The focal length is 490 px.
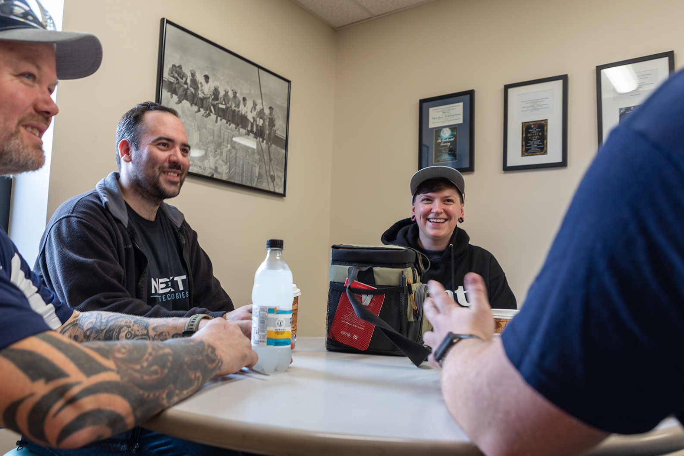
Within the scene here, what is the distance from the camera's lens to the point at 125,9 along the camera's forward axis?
2.24 m

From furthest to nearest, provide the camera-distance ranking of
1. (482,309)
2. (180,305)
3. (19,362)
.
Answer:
(180,305) → (482,309) → (19,362)

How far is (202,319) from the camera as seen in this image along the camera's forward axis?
4.23ft

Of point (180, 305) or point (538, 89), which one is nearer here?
point (180, 305)

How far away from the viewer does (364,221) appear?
11.2ft

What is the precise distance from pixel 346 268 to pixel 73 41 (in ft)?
2.96

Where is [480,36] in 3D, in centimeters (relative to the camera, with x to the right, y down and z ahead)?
(85, -118, 307)

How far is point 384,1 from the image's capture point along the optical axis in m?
3.27

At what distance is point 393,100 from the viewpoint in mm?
3365

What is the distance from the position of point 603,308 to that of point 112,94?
2.25m

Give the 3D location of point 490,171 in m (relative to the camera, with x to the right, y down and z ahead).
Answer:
(0.87, -0.33, 2.94)

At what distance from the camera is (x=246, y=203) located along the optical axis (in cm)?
288

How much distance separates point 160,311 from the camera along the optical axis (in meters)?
1.51

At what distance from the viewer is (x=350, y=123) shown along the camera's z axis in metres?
3.57

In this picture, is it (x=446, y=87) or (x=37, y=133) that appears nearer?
(x=37, y=133)

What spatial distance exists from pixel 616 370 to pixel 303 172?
3015mm

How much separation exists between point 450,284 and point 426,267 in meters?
0.17

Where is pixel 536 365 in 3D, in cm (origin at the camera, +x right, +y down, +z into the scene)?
(19, 13, 48)

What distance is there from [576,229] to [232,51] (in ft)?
8.84

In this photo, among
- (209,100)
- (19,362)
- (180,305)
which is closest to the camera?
(19,362)

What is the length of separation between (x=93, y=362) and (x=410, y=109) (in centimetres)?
291

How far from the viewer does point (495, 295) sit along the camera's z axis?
2.32 meters

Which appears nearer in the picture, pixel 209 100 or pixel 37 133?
pixel 37 133
